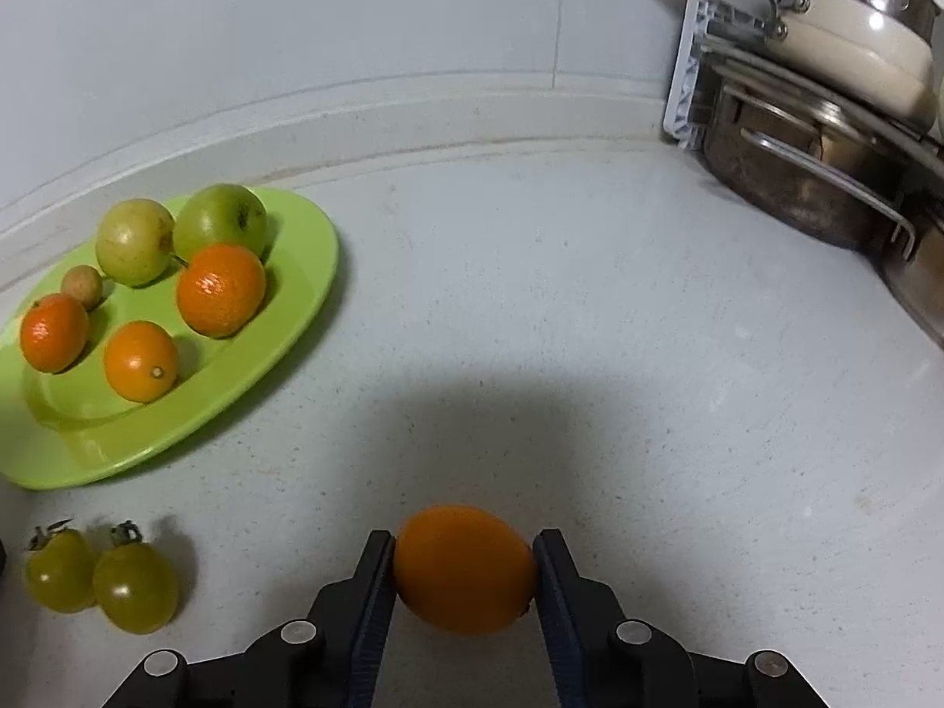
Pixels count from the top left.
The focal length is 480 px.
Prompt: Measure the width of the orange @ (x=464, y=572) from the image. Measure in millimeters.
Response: Approximately 34 millimetres

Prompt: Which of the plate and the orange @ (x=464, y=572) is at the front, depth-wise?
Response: The orange

